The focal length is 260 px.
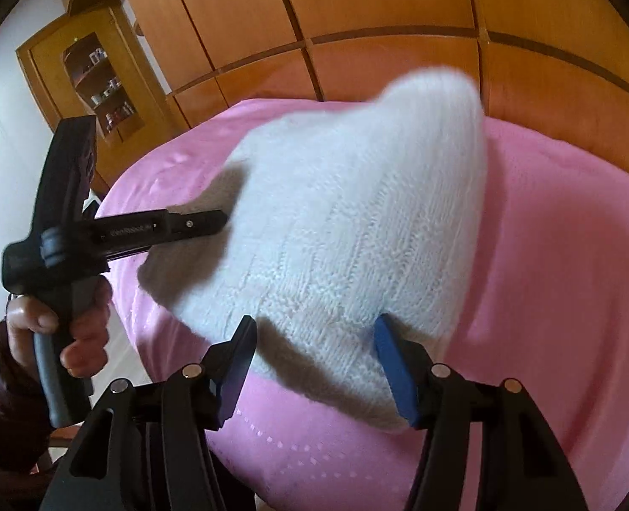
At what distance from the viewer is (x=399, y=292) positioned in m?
0.128

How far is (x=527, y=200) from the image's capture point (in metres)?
0.210

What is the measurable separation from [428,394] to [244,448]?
0.488 ft

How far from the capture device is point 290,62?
47.7cm

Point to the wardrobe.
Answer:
(398, 11)

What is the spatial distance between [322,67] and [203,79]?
482mm

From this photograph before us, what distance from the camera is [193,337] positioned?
0.695ft

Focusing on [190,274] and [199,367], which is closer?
[199,367]

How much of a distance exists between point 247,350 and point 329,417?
0.295 ft

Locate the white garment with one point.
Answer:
(356, 236)

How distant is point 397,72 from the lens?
1.218 feet

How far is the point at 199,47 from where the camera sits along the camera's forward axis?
1.796 ft

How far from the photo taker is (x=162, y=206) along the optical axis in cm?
40.1

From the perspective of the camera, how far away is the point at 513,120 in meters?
0.295

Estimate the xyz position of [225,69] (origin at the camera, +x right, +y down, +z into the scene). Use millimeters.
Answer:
(-260, -547, 588)

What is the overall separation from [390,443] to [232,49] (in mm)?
822

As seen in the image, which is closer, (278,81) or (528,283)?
(528,283)

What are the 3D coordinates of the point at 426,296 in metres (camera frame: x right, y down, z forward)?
(0.058, 0.021, 0.126)

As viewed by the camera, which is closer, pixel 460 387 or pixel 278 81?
pixel 460 387
